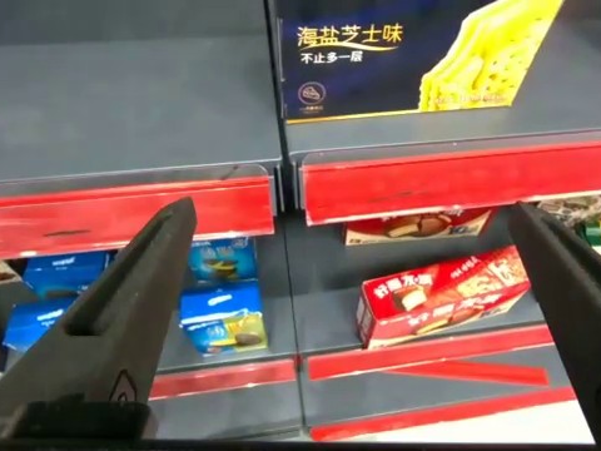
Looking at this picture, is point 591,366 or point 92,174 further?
point 92,174

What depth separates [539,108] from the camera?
25.2 cm

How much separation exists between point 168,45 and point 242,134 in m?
0.096

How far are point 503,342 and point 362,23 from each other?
0.518 metres

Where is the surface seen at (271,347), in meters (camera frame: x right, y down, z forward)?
(-0.038, 0.162, 0.547)

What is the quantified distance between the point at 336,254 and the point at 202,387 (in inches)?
10.11

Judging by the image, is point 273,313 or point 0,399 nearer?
point 0,399

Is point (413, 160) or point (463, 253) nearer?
point (413, 160)

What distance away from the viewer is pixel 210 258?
1.754ft

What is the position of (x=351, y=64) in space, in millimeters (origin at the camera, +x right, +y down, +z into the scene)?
(28, -86, 218)

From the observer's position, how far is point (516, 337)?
0.560 m

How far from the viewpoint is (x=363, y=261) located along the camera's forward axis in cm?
61.0

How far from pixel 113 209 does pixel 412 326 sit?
385mm

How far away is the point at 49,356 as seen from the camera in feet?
0.237

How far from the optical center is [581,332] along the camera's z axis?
8.5 centimetres

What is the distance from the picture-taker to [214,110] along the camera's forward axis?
0.249 meters

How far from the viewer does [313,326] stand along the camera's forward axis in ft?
1.841
